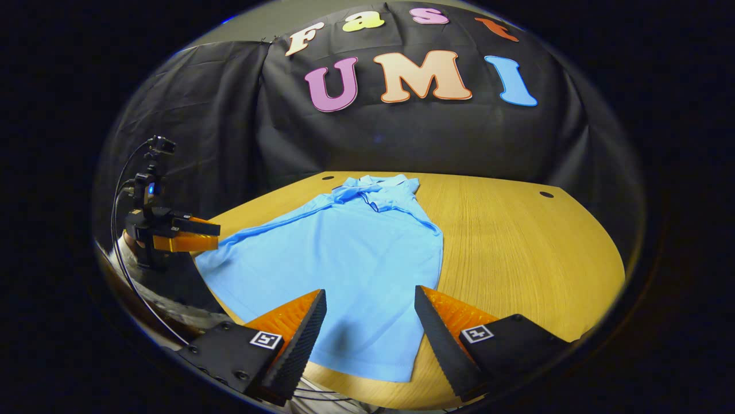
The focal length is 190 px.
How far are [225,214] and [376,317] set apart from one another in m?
0.645

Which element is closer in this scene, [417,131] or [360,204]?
[360,204]

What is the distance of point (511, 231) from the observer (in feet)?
0.902

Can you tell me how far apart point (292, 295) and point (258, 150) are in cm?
106.4

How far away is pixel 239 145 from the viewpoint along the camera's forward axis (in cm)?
77.3

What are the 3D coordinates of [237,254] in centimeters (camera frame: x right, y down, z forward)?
(-25.5, 9.3, 28.5)

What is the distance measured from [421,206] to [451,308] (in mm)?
345

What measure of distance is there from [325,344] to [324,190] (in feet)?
1.809

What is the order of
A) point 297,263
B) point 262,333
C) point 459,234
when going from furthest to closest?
point 459,234 → point 297,263 → point 262,333

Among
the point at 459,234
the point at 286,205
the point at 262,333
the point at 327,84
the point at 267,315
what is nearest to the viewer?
the point at 262,333

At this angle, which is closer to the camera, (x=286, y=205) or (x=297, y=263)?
(x=297, y=263)

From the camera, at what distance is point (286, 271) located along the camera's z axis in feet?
0.809

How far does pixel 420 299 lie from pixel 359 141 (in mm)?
774

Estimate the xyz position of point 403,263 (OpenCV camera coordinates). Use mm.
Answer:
(51, 83, 249)

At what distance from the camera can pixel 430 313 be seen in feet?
0.333

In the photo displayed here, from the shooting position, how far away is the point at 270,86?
0.726 meters

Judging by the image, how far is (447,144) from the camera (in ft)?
2.035

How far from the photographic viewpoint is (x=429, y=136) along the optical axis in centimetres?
63.7

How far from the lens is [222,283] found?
21.1 cm

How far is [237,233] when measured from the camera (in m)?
0.328

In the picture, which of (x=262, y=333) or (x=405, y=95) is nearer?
(x=262, y=333)

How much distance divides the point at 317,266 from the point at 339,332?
0.125 m

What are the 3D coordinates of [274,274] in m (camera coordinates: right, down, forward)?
(-0.141, 0.108, 0.240)
